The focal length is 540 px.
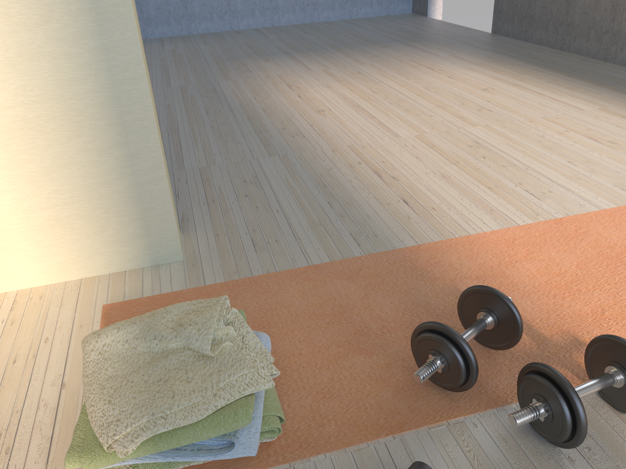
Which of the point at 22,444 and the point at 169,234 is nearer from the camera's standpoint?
the point at 22,444

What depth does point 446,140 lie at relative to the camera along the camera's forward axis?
8.99 feet

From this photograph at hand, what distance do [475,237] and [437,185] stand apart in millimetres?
454

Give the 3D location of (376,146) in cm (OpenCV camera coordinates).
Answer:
(32, -44, 272)

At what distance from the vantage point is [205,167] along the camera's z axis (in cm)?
260

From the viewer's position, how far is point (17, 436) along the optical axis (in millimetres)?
1211

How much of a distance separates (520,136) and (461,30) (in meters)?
3.30

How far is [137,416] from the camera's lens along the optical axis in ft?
3.34

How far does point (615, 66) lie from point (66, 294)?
3935 mm

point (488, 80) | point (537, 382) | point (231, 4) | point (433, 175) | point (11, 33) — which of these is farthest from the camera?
point (231, 4)

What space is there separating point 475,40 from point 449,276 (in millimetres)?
4065

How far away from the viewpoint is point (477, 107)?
10.5ft

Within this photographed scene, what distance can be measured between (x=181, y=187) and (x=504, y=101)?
2.04 m

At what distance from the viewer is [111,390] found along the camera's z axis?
3.58 ft

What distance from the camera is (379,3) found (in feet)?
22.4

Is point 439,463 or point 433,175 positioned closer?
point 439,463

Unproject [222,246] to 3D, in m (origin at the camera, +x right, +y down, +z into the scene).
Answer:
(-0.32, 0.04, 1.91)

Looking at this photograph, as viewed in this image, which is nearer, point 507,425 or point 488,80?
point 507,425

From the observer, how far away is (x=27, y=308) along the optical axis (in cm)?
165

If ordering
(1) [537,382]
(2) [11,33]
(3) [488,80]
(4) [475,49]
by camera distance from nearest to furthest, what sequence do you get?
1. (1) [537,382]
2. (2) [11,33]
3. (3) [488,80]
4. (4) [475,49]

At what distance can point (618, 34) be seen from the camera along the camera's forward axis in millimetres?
3867

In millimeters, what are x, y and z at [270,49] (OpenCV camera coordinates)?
(-410, -1786, 5236)

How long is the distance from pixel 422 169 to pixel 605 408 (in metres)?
1.42
